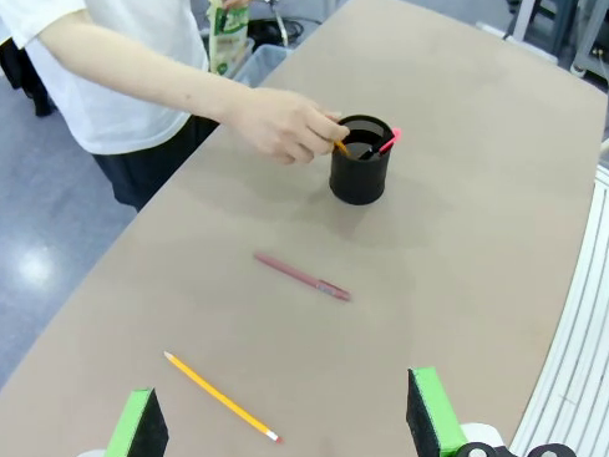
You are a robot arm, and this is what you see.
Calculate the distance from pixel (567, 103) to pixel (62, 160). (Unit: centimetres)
Roughly 206.8 centimetres.
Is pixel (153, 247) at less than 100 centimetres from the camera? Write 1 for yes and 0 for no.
1
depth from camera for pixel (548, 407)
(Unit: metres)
Roughly 0.611 metres.
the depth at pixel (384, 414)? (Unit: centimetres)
Roughly 50.0 centimetres.
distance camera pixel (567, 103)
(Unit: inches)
Roughly 30.2 inches.
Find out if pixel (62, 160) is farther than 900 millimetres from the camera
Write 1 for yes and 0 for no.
1
